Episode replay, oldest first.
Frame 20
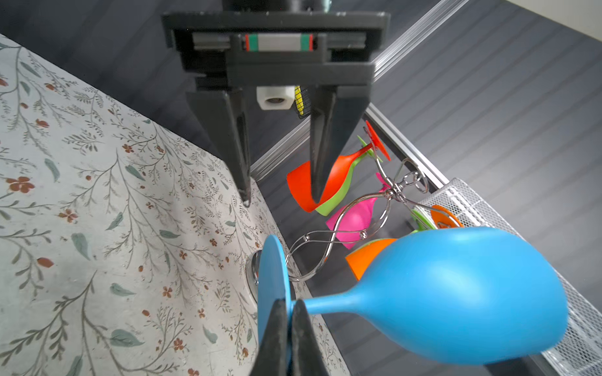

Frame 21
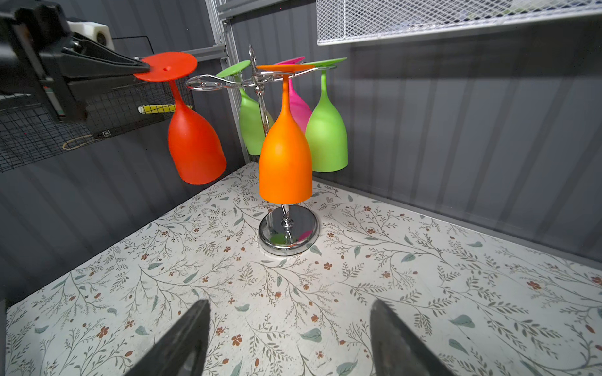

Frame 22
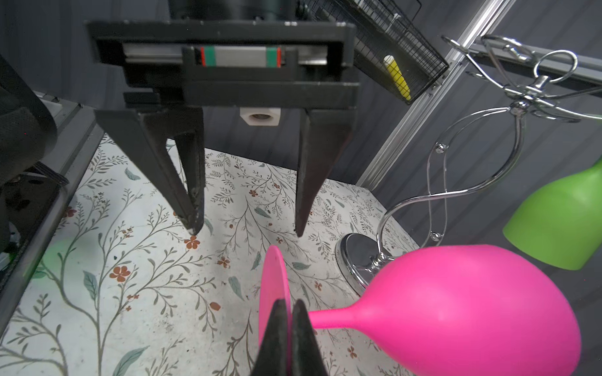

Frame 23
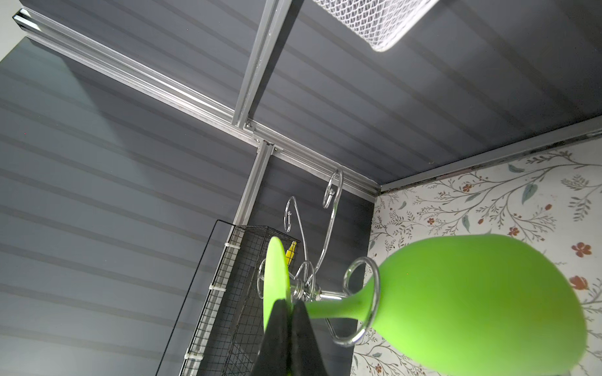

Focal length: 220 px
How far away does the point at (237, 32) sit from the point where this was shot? 36.4 centimeters
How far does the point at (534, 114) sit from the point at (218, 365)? 73.0 centimeters
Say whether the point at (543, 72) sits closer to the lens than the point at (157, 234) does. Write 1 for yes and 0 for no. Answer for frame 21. 1
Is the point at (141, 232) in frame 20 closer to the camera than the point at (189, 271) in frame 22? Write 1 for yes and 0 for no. 0
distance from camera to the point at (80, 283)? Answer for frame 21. 47.3 centimeters
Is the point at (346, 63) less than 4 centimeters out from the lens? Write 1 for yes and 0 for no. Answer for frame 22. 0
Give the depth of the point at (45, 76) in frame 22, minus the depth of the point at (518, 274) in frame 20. 20.1 centimeters
